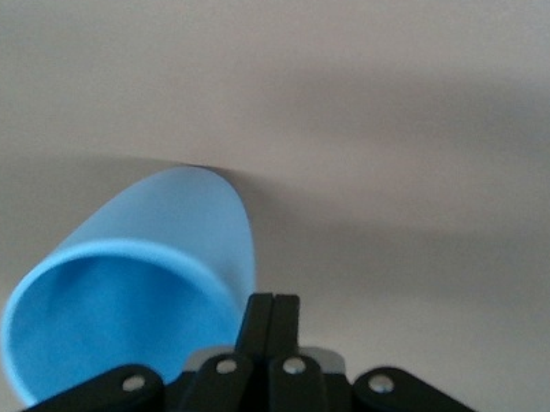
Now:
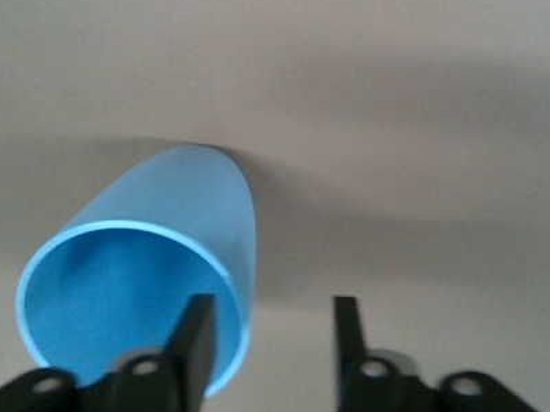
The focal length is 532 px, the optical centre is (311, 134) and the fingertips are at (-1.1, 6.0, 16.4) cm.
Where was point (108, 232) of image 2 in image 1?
[100, 256]
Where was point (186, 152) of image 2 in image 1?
[180, 174]
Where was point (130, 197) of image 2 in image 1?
[123, 220]
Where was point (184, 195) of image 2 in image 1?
[178, 217]
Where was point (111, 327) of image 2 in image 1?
[101, 356]
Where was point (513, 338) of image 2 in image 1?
[518, 364]
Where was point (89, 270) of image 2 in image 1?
[79, 296]
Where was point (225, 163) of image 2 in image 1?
[220, 184]
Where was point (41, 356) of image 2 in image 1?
[25, 389]
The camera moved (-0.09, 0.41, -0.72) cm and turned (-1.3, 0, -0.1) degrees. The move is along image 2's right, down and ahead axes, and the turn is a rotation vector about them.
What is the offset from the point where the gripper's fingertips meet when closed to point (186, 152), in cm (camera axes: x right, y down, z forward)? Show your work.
Match in image 1: (180, 174)
Lens distortion: small
Without the rotation = (180, 174) rotated by (1.3, 0, 0.1) degrees = (180, 162)
Shift in y = 162 - 152 = 10 px
Pixels from centre = 162 - 134 = 28 px
Depth = (focal length · move down - pixels from centre · move ahead) / shift = (532 · 0.41 - 28 · (-0.72)) / 10 = (218.12 - (-20.16)) / 10 = 238.28 / 10 = 23.8 cm
Right of the camera = (x - centre x) · depth / focal length = (186 - 311) · 23.8 / 532 = -5.6 cm
Down from the camera = (y - centre y) · depth / focal length = (152 - 134) · 23.8 / 532 = 0.8 cm
Offset = (right, down, depth) - fingertips = (-5.6, 0.8, 23.8) - (-1.1, 6.0, 16.4) = (-4.5, -5.2, 7.4) cm
Between the fingers? no
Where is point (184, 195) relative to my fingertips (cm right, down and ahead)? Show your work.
Match in image 1: (178, 217)
Lens distortion: small, but the point shifts too little to triangulate reliably
Depth ≈ 19.1 cm
Right of the camera = (x - centre x) · depth / focal length = (184 - 311) · 19.1 / 532 = -4.6 cm
Down from the camera = (y - centre y) · depth / focal length = (195 - 134) · 19.1 / 532 = 2.2 cm
Offset = (right, down, depth) - fingertips = (-4.6, 2.2, 19.1) - (-1.1, 6.0, 16.4) = (-3.5, -3.8, 2.7) cm
Between the fingers? no
